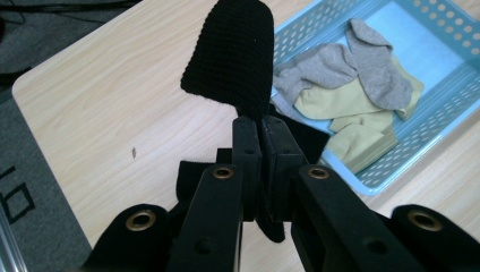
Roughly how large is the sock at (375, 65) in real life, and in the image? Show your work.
Real span ≈ 14.6 cm
Edge pixels: (353, 19), (397, 108)
Span in pixels = √((397 − 353)² + (108 − 19)²) = 99 px
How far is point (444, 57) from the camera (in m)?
0.363
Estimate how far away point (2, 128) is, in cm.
106.7
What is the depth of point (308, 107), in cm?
34.7
